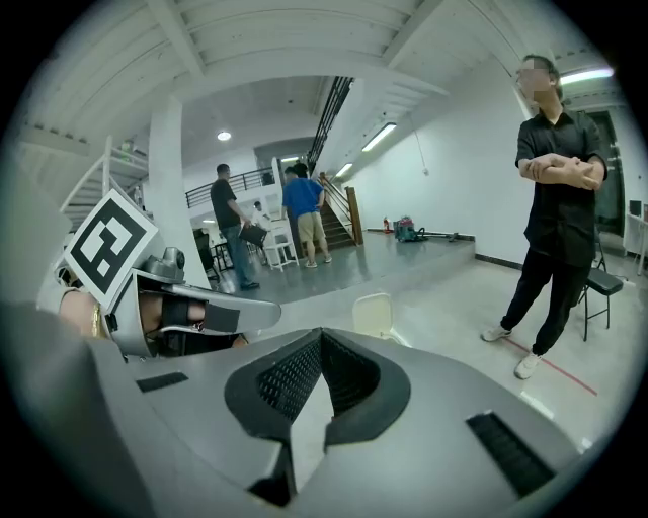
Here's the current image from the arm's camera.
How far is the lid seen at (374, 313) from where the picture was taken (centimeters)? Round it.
Maybe 64 cm.
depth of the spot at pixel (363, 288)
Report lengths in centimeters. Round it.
Around 148 cm.
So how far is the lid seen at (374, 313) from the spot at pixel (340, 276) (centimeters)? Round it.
110 cm or so.
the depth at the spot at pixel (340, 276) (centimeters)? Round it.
174 cm or so.
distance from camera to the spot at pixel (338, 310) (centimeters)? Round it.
145 cm.
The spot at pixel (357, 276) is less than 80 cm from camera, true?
no
